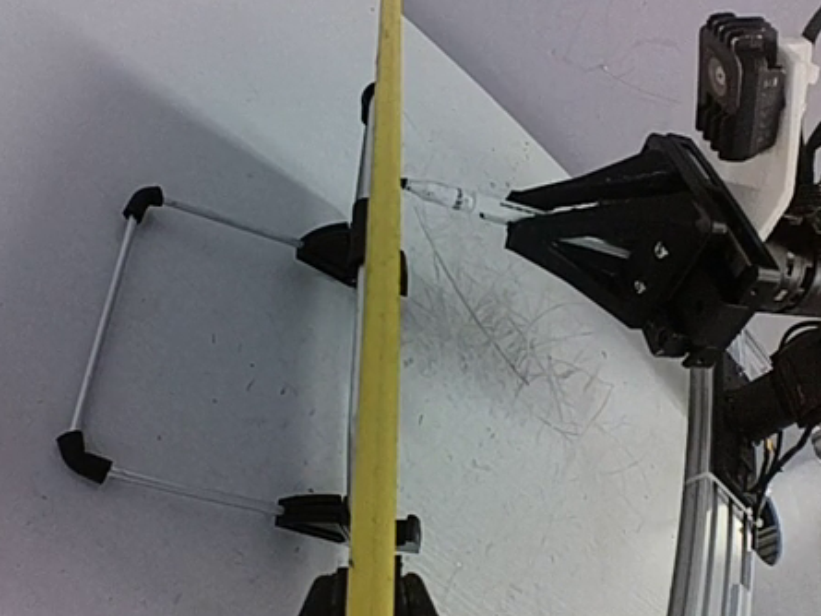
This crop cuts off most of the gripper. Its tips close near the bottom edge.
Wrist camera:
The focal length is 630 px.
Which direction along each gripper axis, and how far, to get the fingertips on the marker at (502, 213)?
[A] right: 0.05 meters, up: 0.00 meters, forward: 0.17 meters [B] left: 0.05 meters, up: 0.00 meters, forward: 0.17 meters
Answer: A
